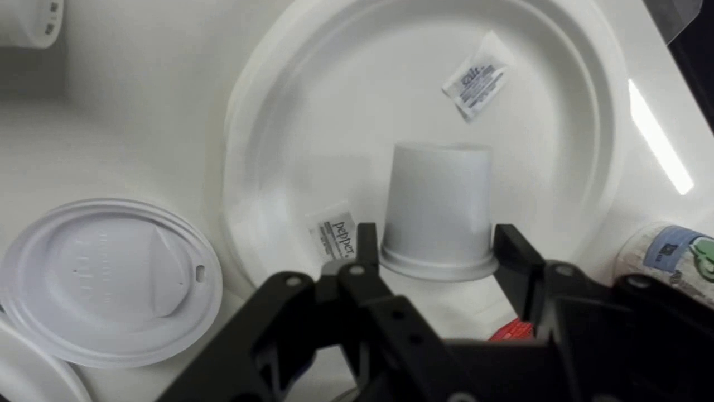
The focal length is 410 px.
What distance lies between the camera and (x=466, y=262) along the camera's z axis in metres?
0.159

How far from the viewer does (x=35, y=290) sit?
19.8cm

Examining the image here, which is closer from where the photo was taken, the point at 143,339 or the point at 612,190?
the point at 143,339

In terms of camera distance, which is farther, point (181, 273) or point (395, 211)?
point (181, 273)

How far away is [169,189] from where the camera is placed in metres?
0.206

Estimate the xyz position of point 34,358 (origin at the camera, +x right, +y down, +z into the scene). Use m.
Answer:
(-0.166, 0.080, 0.209)

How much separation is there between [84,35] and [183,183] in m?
0.074

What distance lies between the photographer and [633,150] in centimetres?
26.0

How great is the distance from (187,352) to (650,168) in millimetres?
316

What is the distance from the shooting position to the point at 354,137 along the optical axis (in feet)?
0.703

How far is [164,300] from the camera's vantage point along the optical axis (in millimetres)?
215

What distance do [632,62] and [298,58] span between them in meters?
0.190

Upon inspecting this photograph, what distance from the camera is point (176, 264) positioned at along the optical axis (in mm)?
209

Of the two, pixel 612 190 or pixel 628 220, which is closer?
pixel 612 190

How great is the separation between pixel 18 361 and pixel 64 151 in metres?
0.112

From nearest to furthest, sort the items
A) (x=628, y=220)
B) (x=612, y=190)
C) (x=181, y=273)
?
(x=181, y=273), (x=612, y=190), (x=628, y=220)

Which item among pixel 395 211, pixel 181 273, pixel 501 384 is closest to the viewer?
pixel 501 384

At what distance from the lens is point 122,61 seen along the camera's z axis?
179mm

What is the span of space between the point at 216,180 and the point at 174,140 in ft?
0.090

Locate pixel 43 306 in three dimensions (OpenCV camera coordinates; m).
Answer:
(-0.156, 0.051, 0.202)

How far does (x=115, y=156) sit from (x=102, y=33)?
0.179 ft

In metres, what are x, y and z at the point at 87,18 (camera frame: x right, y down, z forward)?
(-0.113, -0.076, 0.170)

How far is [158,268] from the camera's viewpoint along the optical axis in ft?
0.685
